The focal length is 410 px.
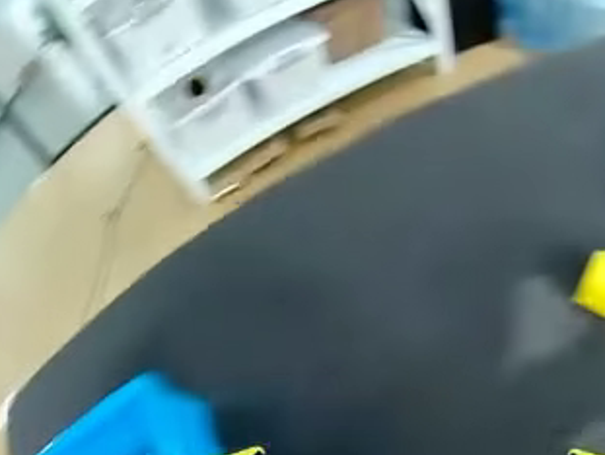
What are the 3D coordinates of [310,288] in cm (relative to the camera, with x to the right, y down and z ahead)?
(0.6, 4.8, 32.1)

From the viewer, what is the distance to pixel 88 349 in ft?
1.289

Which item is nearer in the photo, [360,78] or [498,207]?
[498,207]

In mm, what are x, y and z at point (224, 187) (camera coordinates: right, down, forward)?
(-306, -160, 1579)

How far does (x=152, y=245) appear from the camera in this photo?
62.10 inches

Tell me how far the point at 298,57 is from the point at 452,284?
128.5cm

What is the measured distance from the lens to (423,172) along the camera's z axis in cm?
35.0

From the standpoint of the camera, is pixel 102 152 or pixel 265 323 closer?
pixel 265 323

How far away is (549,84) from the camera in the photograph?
1.210ft

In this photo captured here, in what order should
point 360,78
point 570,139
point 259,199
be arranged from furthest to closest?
point 360,78, point 259,199, point 570,139

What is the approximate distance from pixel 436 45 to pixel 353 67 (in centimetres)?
34.7

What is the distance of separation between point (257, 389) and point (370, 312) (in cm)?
10.3

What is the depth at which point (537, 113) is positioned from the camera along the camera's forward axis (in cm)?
34.8

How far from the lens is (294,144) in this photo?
1.612 m

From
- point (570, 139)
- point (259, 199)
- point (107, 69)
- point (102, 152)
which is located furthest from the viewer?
point (102, 152)

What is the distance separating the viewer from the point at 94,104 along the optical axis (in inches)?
100.13

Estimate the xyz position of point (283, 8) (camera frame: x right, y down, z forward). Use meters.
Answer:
(-0.108, -0.719, 1.219)

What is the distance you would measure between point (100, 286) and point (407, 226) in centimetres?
160.1

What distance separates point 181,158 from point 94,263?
660 millimetres

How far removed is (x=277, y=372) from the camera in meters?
0.289

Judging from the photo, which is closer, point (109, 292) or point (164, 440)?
point (164, 440)

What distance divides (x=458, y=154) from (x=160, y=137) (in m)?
1.259

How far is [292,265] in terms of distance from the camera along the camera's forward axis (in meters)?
0.341
